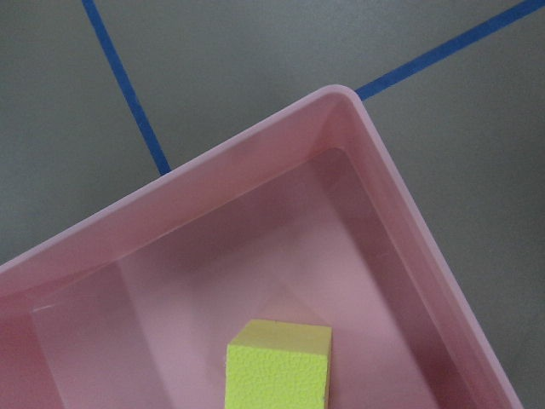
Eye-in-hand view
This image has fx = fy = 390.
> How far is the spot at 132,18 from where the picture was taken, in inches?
13.1 in.
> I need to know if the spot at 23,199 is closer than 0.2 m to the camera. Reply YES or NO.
NO.
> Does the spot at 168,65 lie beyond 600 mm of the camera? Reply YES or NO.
NO.
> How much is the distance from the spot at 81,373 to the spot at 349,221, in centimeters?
25.5 cm.
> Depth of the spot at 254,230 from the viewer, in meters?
0.304 m.
